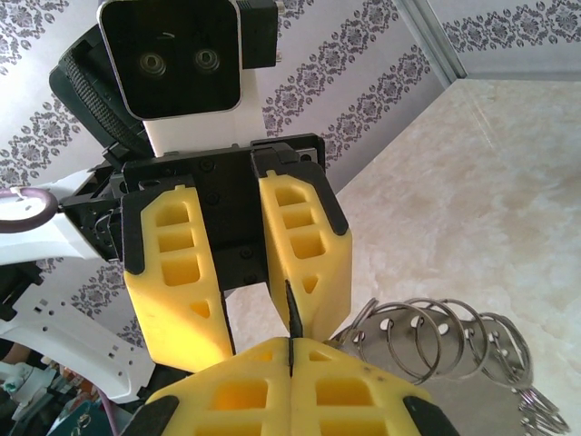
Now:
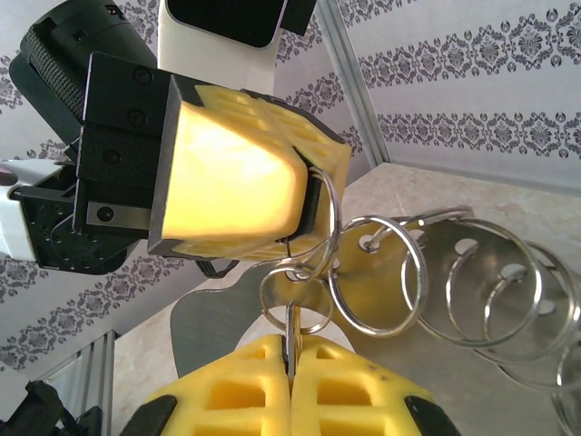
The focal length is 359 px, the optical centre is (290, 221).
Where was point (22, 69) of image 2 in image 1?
moved
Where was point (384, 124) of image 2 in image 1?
[452, 33]
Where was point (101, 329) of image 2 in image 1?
hidden
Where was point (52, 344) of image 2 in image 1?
hidden
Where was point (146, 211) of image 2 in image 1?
hidden
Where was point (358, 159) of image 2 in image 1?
[426, 81]
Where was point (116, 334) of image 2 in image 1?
hidden
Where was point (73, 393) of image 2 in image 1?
hidden
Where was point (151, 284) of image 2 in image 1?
hidden
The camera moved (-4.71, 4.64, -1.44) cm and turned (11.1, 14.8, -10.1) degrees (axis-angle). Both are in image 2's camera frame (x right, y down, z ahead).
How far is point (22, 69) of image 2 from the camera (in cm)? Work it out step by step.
Match in image 1: it moved, so can't triangulate
Depth ~ 19.2 cm
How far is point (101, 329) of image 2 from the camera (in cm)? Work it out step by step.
Match in image 1: hidden, so can't triangulate
Depth ~ 73.2 cm
